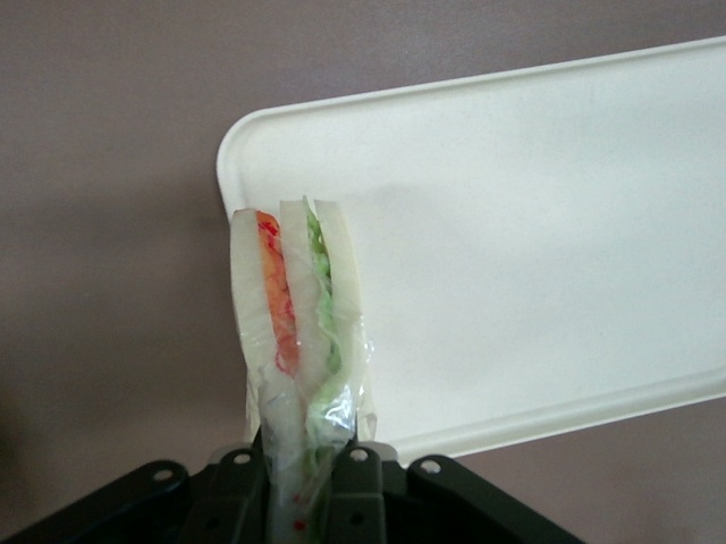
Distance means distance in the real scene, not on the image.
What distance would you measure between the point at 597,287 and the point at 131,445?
0.357 meters

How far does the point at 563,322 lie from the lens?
0.324 m

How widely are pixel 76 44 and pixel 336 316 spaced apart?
0.224 meters

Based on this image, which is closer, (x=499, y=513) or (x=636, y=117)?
(x=499, y=513)

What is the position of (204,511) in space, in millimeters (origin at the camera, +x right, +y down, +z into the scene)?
(-32, 47, 88)

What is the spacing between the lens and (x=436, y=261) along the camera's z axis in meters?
0.297

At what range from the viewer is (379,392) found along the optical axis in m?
0.324

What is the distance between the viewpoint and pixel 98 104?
24.5 centimetres

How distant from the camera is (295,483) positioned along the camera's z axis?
0.114 m

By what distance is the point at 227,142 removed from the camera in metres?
0.255

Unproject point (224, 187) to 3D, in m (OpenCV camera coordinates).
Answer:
(-0.085, -0.054, 0.264)

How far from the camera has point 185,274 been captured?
0.281 m

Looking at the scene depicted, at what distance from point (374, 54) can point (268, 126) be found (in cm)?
7.5

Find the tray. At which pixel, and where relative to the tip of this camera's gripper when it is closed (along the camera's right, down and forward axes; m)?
[545,227], offset (0.134, -0.087, 0.135)

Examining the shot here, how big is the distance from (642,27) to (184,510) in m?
0.339

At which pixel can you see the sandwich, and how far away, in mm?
(297,328), 130 mm

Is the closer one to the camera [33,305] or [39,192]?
[39,192]

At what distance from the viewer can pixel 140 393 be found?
0.995 ft
